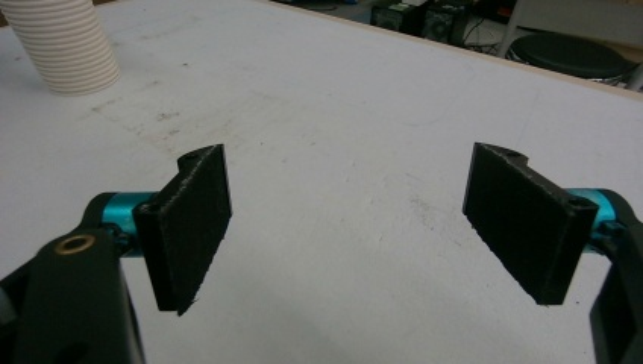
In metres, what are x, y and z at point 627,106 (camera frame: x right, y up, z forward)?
(0.324, 0.079, 0.347)

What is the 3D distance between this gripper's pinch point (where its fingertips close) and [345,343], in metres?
0.094

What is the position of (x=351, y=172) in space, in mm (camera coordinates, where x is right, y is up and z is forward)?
(24, 7, 262)

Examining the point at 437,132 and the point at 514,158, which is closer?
the point at 514,158

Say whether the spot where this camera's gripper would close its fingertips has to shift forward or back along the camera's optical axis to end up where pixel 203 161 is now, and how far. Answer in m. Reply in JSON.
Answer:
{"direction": "back", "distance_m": 0.019}

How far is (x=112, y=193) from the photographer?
0.277 feet

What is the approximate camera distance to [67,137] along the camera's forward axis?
0.289m

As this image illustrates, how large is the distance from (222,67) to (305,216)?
25.7 cm

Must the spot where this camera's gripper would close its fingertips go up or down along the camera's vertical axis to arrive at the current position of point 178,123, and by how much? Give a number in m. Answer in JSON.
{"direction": "up", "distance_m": 0.061}

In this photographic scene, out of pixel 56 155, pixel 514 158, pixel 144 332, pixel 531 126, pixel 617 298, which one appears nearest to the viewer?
pixel 617 298

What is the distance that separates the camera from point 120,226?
0.077 m

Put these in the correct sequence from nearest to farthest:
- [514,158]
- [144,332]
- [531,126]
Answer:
1. [514,158]
2. [144,332]
3. [531,126]

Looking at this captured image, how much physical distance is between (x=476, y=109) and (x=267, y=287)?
27.3 cm

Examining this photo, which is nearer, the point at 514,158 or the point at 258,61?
the point at 514,158

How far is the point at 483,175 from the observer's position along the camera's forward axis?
103 mm

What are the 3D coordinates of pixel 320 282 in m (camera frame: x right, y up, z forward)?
(0.000, -0.059, 0.192)

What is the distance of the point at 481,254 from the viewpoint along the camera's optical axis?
0.683 ft

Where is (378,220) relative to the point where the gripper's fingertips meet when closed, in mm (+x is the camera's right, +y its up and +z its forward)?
(30, -20, 114)

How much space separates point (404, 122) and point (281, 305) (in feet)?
0.685

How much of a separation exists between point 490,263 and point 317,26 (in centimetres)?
42.9

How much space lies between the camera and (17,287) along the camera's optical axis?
61 millimetres

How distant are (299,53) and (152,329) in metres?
0.358

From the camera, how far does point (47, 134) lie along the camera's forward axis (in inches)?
11.52

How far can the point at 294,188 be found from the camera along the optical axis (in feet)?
0.809

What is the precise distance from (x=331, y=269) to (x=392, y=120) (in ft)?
0.567

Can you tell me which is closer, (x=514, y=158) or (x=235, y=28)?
(x=514, y=158)

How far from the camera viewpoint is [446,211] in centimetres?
23.3
